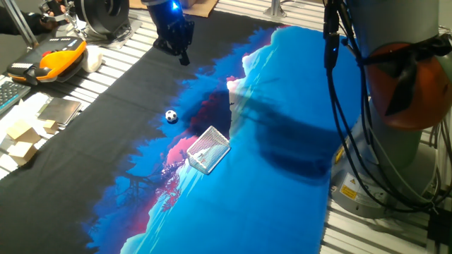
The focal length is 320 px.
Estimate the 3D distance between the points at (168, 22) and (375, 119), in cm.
47.4
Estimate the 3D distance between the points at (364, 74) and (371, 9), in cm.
10.2
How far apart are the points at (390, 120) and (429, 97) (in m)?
0.063
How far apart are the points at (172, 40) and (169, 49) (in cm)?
2.3
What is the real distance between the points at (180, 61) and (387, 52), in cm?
50.0
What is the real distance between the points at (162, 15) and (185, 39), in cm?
9.3
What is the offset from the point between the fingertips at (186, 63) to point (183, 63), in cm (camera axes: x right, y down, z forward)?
-0.4, 0.1, -1.5
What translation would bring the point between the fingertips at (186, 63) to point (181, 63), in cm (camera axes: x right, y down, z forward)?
-0.9, 0.3, -1.6
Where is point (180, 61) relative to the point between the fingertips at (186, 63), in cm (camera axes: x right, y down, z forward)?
-1.3, -0.3, -1.5
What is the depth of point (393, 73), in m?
0.473
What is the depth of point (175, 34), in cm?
76.0
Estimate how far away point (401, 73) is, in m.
0.465
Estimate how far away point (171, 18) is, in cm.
72.1
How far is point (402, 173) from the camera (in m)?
0.642
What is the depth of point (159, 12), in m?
0.709
